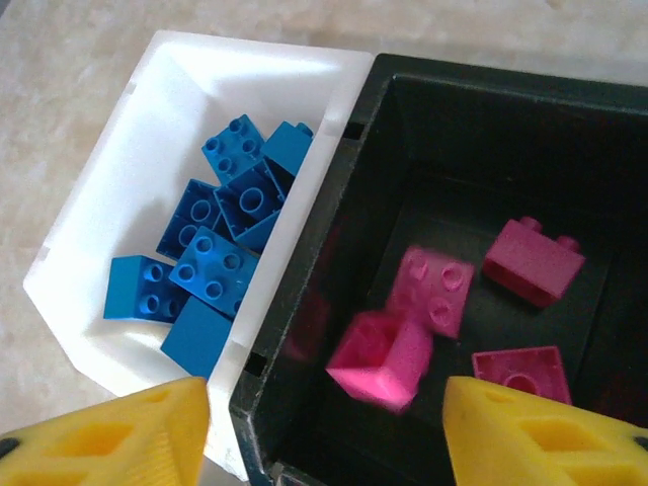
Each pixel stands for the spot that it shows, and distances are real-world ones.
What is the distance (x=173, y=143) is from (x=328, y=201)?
0.114 meters

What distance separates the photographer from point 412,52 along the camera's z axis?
0.240 m

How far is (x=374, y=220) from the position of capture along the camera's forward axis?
0.175 meters

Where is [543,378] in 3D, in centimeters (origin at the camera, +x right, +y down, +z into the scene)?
(8.4, 5.0, 15.1)

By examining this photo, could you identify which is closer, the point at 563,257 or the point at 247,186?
the point at 563,257

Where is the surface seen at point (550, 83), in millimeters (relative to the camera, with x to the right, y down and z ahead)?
(73, -53, 127)

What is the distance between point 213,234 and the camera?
197mm

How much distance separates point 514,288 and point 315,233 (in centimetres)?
9.7

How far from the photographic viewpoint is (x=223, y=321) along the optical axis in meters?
0.193

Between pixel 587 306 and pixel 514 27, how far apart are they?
0.159 m

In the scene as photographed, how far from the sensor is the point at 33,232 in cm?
30.5

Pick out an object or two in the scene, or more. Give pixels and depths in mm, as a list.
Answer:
- blurred pink block [380, 356]: 169 mm

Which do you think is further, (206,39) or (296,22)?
(296,22)

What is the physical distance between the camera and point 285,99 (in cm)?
19.0

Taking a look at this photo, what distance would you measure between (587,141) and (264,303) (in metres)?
0.124

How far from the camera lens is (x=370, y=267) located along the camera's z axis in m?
0.190

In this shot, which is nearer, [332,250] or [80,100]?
[332,250]

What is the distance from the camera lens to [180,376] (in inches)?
7.63
